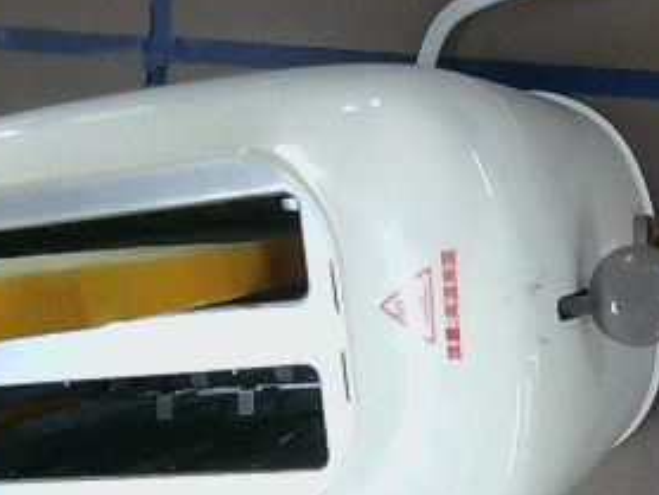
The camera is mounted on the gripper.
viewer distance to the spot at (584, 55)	39 cm
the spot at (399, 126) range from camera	25 cm
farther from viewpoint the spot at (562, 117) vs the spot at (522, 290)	the spot at (562, 117)
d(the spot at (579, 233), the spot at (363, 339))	6 cm
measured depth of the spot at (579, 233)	27 cm
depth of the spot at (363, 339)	26 cm
